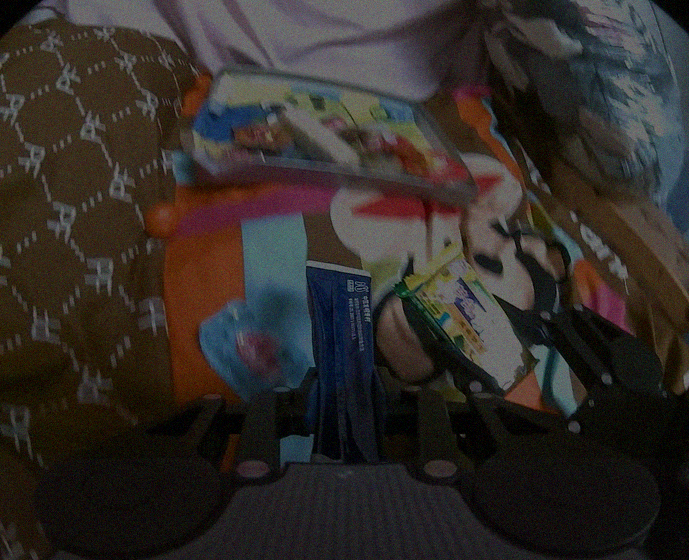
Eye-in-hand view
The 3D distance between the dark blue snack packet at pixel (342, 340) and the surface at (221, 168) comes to 190 millimeters.
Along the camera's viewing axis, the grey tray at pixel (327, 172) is 315 millimeters out.
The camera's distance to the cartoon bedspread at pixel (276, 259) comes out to 281 millimeters.
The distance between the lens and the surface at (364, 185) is 341 millimeters.
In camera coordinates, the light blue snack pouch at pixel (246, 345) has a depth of 230 millimeters.
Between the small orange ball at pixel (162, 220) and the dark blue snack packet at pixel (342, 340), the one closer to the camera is the dark blue snack packet.
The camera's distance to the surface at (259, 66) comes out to 396 millimeters.
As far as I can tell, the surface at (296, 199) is 317 millimeters from the camera.
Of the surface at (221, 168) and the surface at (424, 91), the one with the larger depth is the surface at (424, 91).
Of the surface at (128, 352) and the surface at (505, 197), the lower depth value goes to the surface at (128, 352).
